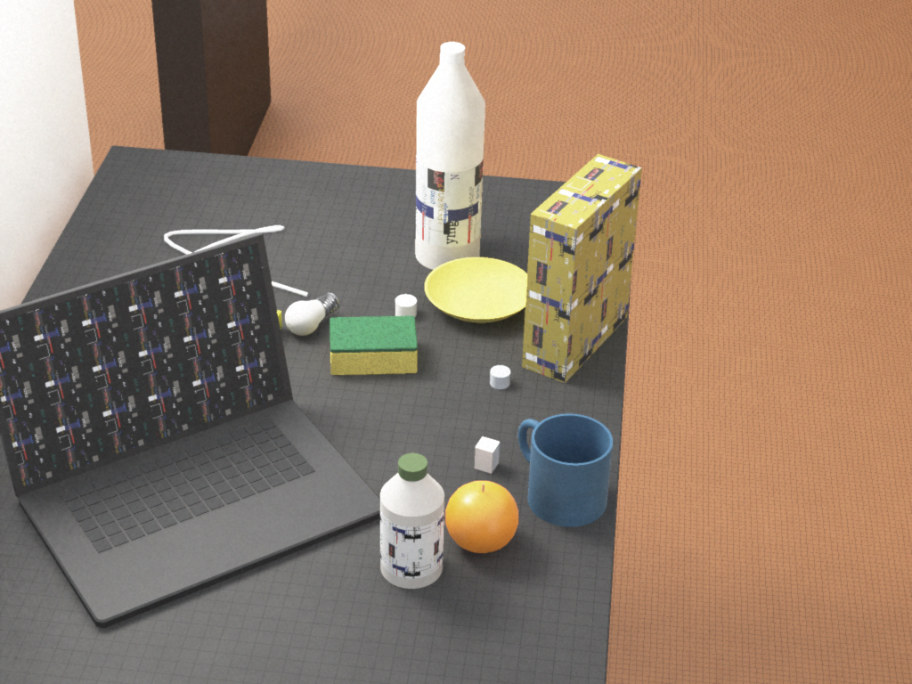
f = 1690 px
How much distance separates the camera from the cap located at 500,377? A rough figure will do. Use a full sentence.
In camera coordinates, the cap located at 500,377 has a depth of 7 ft.

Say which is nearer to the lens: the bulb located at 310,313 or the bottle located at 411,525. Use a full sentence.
Of the two, the bulb located at 310,313 and the bottle located at 411,525, the one nearest the camera is the bottle.

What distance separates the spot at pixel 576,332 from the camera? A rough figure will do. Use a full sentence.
The spot at pixel 576,332 lies at roughly 7 ft from the camera.

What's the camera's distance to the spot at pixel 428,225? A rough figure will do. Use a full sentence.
The spot at pixel 428,225 lies at roughly 7 ft from the camera.

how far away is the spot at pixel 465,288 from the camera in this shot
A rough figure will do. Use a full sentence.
The spot at pixel 465,288 lies at roughly 7 ft from the camera.

